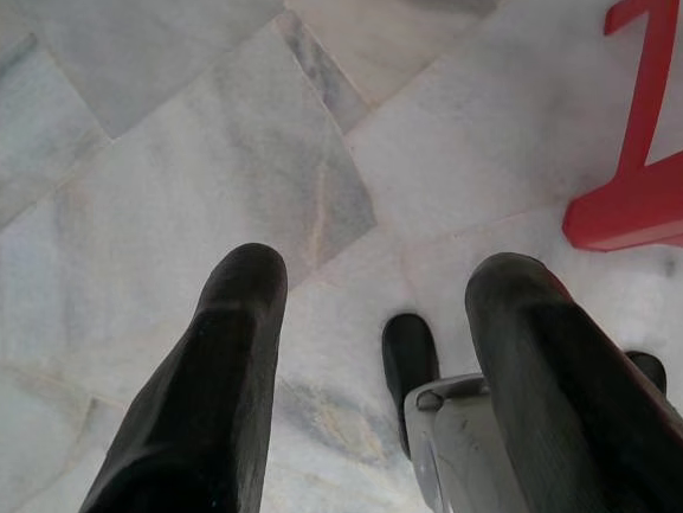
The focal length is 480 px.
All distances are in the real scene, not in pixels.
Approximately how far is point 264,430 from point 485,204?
24.77 inches

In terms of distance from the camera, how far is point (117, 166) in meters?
0.714

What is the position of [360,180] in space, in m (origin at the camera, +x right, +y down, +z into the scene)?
(0.027, -0.106, 0.684)

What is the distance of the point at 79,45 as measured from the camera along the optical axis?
728 millimetres

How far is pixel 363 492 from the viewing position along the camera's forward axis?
2.159ft

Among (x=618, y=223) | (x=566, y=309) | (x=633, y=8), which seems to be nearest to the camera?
(x=566, y=309)

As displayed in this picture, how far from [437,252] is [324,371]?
226 millimetres

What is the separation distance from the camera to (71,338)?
0.704 meters

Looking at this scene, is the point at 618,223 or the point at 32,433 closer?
the point at 618,223

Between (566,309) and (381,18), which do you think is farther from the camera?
(381,18)

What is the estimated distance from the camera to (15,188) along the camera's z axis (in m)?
0.722

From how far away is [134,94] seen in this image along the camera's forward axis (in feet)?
2.355

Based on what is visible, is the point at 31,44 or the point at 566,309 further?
the point at 31,44

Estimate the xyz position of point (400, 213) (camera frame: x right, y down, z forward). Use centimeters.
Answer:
(8.2, -5.9, 67.7)

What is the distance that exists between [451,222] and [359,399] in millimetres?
276

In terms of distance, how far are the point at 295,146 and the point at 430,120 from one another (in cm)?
19.4

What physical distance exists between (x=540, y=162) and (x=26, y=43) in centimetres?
77.6

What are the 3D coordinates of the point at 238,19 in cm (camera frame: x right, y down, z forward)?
(-15.1, -34.7, 71.2)

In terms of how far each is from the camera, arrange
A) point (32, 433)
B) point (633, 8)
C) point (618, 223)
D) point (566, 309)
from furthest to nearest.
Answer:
point (32, 433) > point (633, 8) > point (618, 223) > point (566, 309)

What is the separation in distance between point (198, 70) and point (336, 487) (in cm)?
62.6

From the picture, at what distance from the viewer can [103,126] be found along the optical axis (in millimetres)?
718

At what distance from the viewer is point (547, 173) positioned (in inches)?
26.17

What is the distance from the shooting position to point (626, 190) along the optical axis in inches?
20.52
